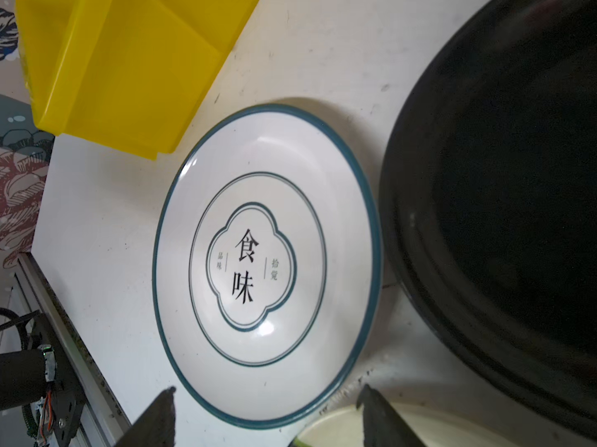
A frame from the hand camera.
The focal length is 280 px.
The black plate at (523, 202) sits 116 millimeters from the gripper's fingertips.
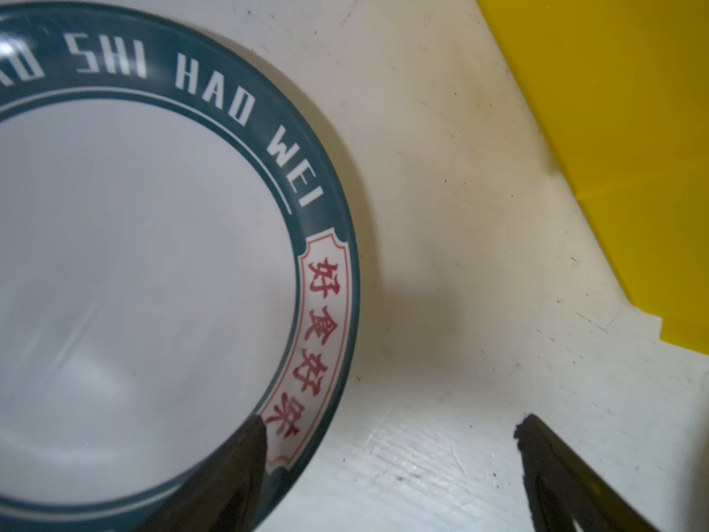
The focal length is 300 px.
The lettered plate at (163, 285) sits 99 millimeters from the gripper's fingertips.
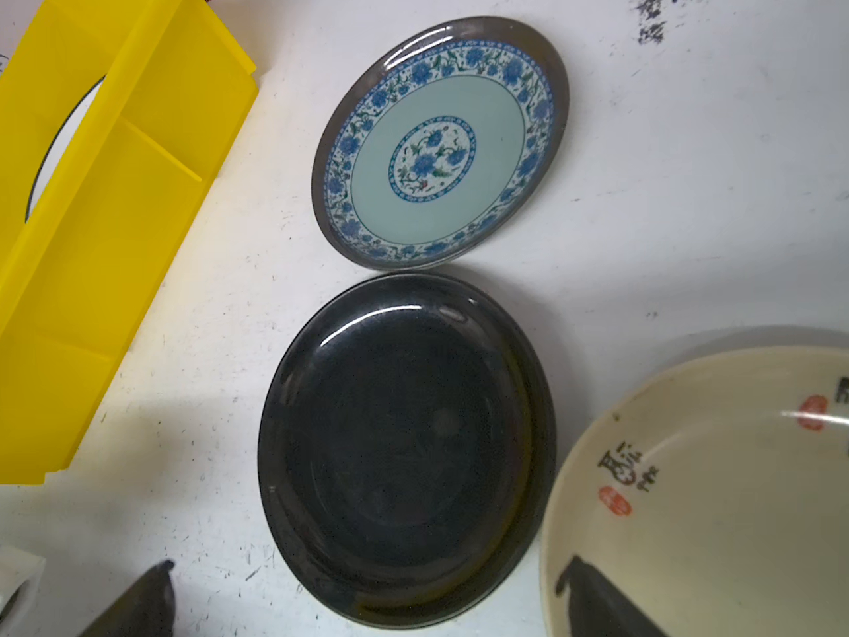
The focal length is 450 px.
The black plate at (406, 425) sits 127 millimeters from the gripper's fingertips.
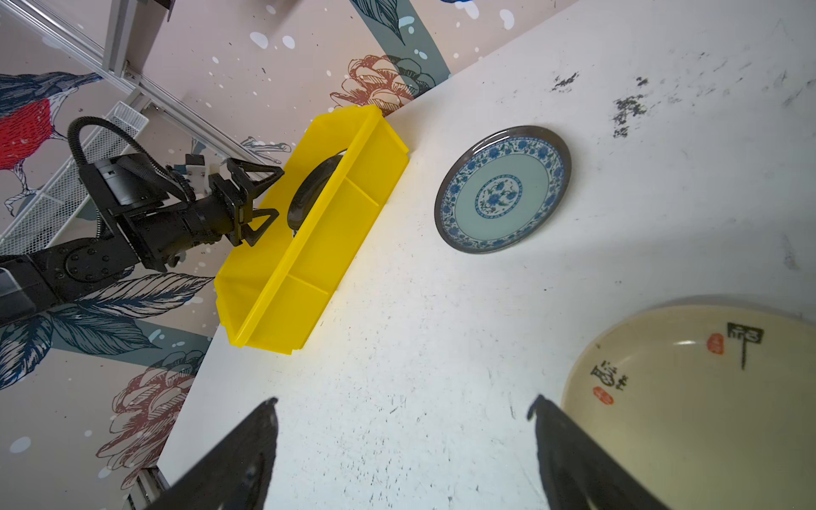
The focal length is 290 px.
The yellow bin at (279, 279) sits 329 millimeters from the gripper's fingertips.
